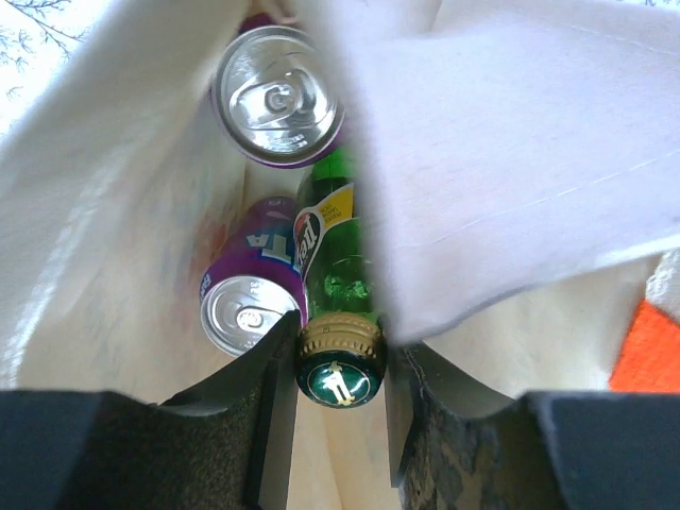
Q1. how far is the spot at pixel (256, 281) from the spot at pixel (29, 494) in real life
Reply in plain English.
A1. The direct distance between the spot at pixel (29, 494) and the spot at pixel (256, 281) works out to 18.0 centimetres.

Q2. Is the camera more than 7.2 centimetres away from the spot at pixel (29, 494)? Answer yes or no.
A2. No

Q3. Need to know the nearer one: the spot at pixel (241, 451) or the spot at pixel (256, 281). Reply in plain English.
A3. Of the two, the spot at pixel (241, 451) and the spot at pixel (256, 281), the one nearest the camera is the spot at pixel (241, 451).

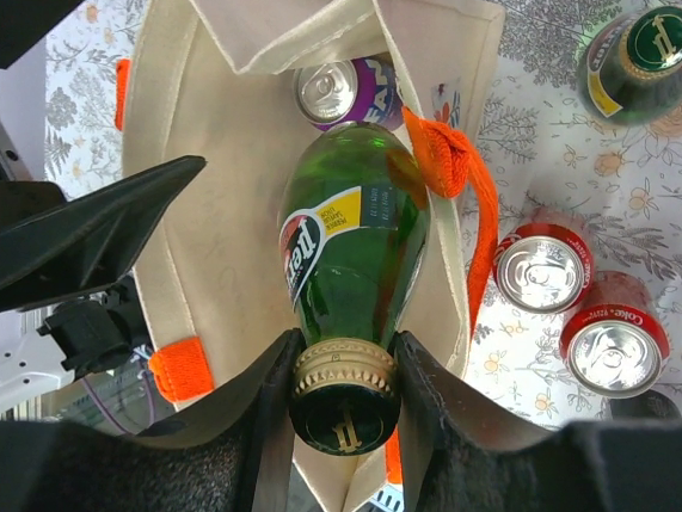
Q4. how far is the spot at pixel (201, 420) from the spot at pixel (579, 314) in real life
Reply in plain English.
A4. The direct distance between the spot at pixel (579, 314) and the spot at pixel (201, 420) works out to 30.2 centimetres.

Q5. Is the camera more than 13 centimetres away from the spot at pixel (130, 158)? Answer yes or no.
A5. Yes

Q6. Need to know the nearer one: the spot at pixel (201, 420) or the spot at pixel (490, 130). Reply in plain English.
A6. Of the two, the spot at pixel (201, 420) and the spot at pixel (490, 130), the one nearest the camera is the spot at pixel (201, 420).

